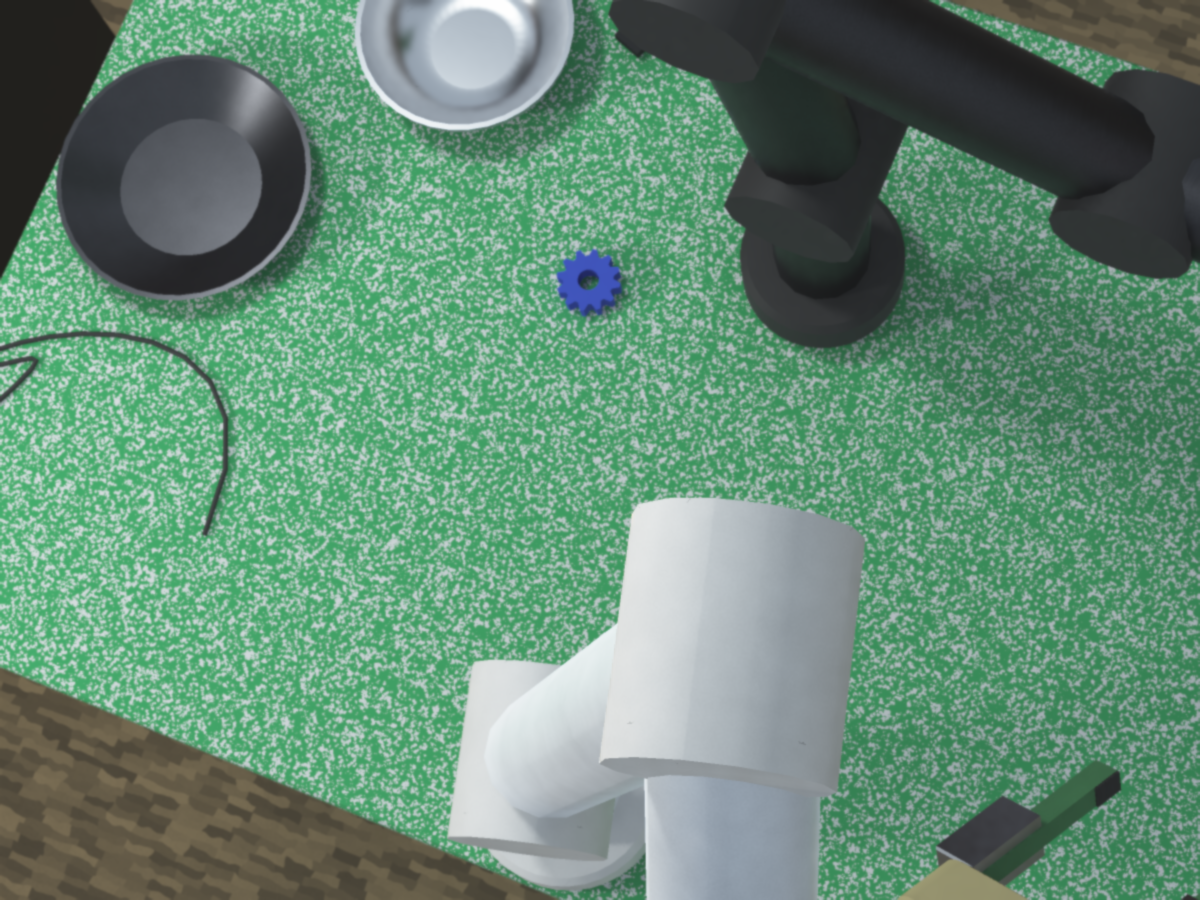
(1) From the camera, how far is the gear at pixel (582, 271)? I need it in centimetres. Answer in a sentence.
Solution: I'd estimate 148 centimetres.
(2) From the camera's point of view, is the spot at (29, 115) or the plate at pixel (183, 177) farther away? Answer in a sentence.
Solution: The farther one is the spot at (29, 115).
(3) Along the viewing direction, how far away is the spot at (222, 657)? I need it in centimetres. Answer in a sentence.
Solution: It's roughly 146 centimetres from the lens.
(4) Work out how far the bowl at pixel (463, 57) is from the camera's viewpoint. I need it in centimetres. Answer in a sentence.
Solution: It's about 153 centimetres away.
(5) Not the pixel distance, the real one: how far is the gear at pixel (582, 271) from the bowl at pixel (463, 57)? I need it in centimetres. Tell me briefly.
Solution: Around 15 centimetres.
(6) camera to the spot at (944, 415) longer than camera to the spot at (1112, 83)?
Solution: yes
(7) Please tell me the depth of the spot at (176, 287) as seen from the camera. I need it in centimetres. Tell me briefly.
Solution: 150 centimetres or so.
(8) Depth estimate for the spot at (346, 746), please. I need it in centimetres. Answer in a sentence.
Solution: That's 144 centimetres.
